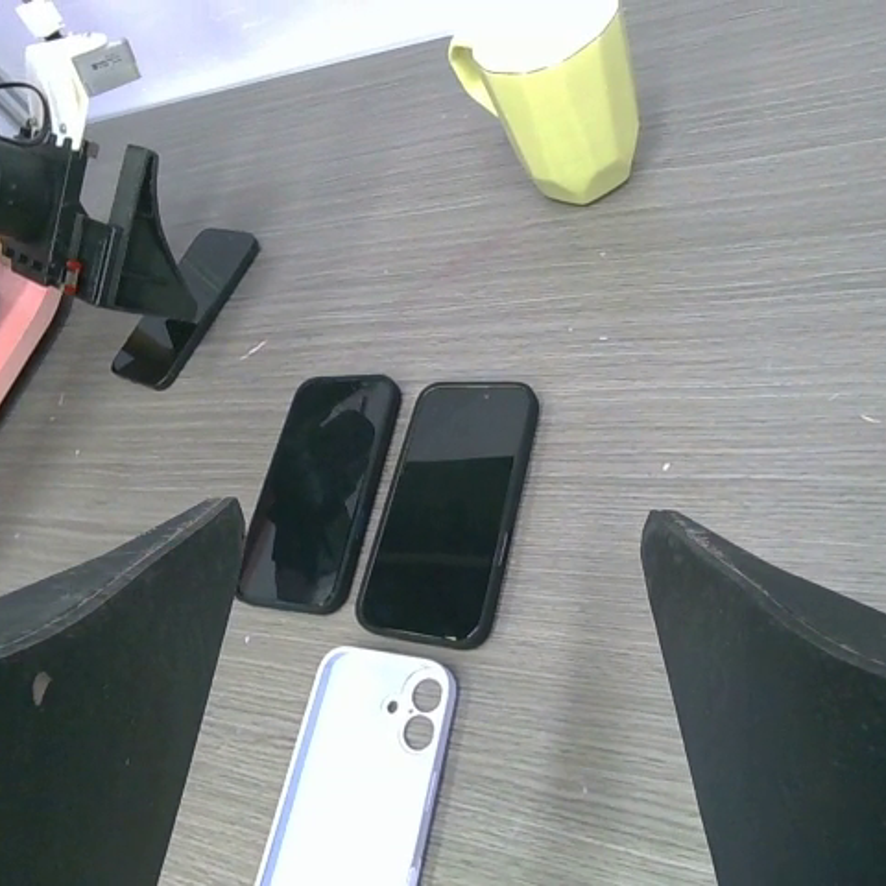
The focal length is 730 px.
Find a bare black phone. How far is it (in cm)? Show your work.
Position in the image: (442, 545)
Opposite edges: (419, 640), (475, 384)
Apparent size = √((475 − 419)² + (640 − 384)²) = 262 px
Real size ≈ 14.8 cm
Distance from the camera = focal length × real size ÷ apparent size = 730 × 14.8 ÷ 262 = 41.2 cm
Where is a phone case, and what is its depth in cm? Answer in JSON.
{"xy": [351, 822], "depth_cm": 33.8}
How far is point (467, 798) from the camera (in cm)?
32.5
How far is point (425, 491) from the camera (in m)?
0.399
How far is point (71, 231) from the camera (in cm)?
43.4
